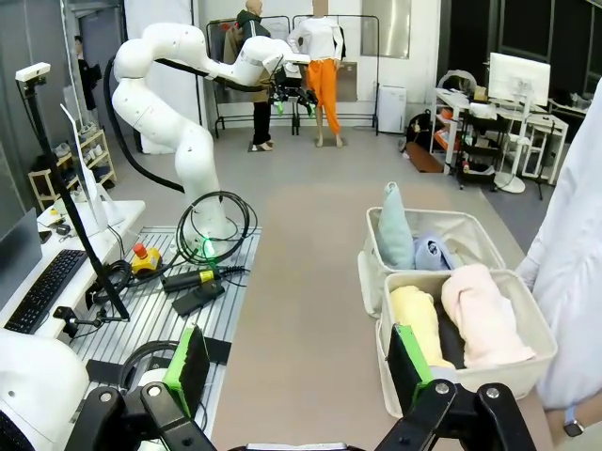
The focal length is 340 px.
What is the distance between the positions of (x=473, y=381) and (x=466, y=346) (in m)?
0.072

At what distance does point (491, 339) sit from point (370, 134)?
161.53 inches

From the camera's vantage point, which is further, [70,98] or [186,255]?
[70,98]

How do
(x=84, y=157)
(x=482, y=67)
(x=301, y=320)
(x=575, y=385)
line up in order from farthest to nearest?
(x=482, y=67) > (x=84, y=157) > (x=301, y=320) > (x=575, y=385)

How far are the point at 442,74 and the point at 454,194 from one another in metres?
1.919

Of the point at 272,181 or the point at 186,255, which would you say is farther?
the point at 272,181

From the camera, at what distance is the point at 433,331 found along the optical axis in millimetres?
530

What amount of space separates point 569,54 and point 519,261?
3.641m

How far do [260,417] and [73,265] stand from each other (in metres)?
0.823

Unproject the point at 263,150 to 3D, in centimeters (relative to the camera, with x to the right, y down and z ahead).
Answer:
(-43.4, -95.2, 386.9)

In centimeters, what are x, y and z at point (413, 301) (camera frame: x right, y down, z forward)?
(20.0, 12.2, 57.7)

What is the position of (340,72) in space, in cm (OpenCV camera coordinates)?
(48.6, -199.8, 391.7)

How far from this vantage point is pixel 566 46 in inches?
122.78

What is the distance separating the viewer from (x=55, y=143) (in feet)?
9.517

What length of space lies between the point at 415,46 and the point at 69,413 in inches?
175.45

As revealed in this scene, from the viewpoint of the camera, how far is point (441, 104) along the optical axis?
3245 millimetres

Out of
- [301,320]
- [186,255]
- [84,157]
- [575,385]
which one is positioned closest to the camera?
[575,385]

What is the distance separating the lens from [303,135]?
4259mm

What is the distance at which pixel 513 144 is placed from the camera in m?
2.888

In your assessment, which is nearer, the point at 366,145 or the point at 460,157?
the point at 460,157

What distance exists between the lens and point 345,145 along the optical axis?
3.962m

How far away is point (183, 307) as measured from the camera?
2.944 feet

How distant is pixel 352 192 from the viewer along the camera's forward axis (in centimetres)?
111.8
